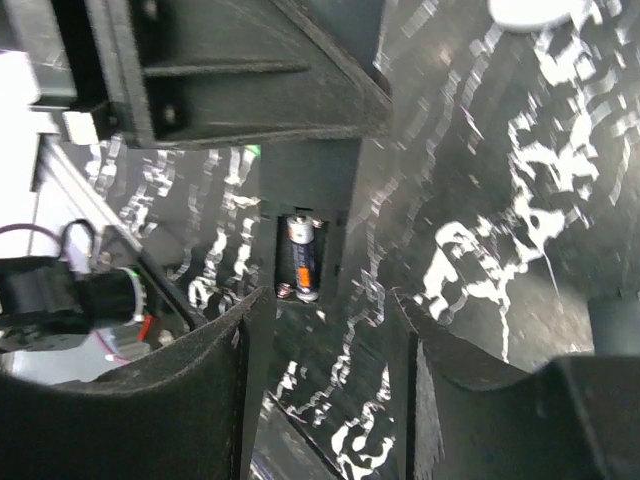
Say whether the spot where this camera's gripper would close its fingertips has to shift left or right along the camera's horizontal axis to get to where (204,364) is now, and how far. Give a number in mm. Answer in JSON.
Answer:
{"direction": "left", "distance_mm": 24}

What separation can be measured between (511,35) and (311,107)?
0.16 meters

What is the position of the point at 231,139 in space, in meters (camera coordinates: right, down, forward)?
(-0.028, -0.033, 0.143)

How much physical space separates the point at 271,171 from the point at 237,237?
235 mm

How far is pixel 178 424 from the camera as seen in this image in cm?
6.7

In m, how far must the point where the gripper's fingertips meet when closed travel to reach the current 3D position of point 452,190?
0.15

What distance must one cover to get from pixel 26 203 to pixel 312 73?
2.320ft

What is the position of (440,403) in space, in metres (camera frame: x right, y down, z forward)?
(0.018, 0.025, 0.064)

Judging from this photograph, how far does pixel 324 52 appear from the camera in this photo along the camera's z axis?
13.7 centimetres

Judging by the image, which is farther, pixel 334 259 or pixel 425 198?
pixel 425 198

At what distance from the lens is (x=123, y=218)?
1.724 feet

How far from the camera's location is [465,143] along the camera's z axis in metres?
0.26

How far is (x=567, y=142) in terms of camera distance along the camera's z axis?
0.728ft

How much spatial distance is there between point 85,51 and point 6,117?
612mm

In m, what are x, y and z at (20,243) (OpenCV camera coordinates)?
(-0.479, 0.006, 0.724)

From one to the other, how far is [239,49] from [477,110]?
6.58 inches

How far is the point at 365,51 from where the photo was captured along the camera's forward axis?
144 millimetres

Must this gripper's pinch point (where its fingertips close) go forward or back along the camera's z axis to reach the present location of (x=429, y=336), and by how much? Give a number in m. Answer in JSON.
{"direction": "back", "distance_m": 0.055}

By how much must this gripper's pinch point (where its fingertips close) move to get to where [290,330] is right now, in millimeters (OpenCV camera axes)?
(-26, 56, 211)

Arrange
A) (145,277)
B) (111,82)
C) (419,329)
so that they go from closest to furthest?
1. (419,329)
2. (111,82)
3. (145,277)

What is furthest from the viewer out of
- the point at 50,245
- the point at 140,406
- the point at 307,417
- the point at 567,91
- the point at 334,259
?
the point at 50,245

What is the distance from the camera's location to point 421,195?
0.913 ft

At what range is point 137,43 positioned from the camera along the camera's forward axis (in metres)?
0.12

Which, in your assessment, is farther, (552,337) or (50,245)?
(50,245)

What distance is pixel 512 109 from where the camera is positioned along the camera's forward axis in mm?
239

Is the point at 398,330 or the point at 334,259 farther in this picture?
the point at 334,259
